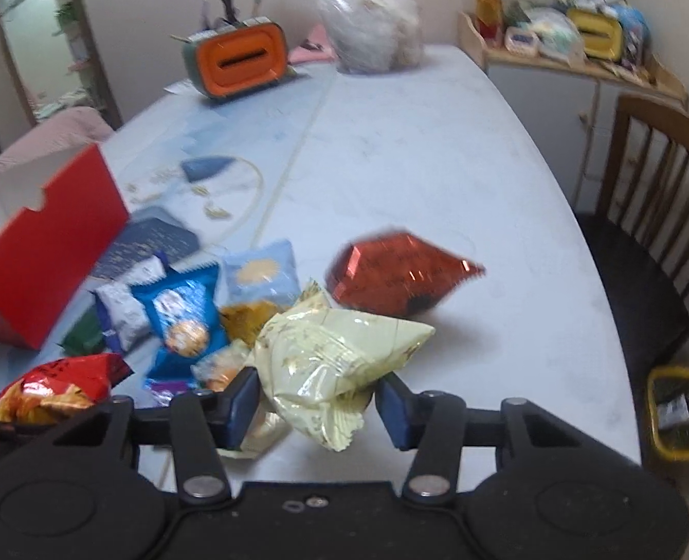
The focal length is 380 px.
- Point 459,274: more than 300 millimeters from the lens or not?
= No.
- Looking at this photo, what's the depth of point 253,3 in mm? Digits only.
= 917
- Need depth of the crinkly pale yellow bag located at 331,354 from the camera. Use mm. Digits only.
= 122
- For this image, determine the depth of point 171,15. Use mm. Digits only.
= 938
- How far is point 253,3 located from the crinkly pale yellow bag located at 331,354 in mm? Digits only.
= 1204
